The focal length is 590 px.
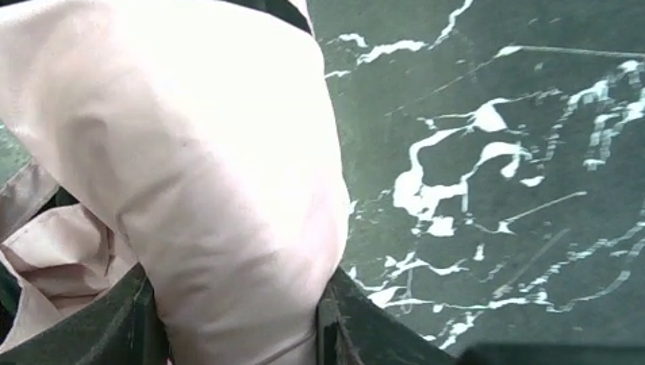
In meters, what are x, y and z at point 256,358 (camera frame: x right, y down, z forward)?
(-0.013, 0.033, 0.109)

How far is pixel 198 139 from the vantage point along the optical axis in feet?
0.316

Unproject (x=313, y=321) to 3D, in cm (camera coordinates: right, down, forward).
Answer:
(-0.2, 2.7, 11.2)

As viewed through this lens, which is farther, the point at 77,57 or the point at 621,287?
the point at 621,287

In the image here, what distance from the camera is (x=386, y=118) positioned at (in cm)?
16.7

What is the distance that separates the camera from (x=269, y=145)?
0.337 feet

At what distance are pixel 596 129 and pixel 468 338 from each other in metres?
0.074

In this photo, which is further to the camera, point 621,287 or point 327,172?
point 621,287

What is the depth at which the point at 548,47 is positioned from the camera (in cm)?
17.4

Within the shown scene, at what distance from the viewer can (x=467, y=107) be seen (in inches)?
6.77

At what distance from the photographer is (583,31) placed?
6.89 inches

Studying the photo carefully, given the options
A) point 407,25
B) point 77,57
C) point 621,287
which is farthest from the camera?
point 621,287

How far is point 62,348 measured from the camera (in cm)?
8.1

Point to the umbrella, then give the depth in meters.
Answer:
(144,134), 0.096 meters

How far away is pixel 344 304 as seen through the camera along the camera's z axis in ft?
0.342

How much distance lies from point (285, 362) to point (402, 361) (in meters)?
0.039

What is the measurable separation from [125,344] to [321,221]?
0.042 m

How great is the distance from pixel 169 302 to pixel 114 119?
0.036 metres
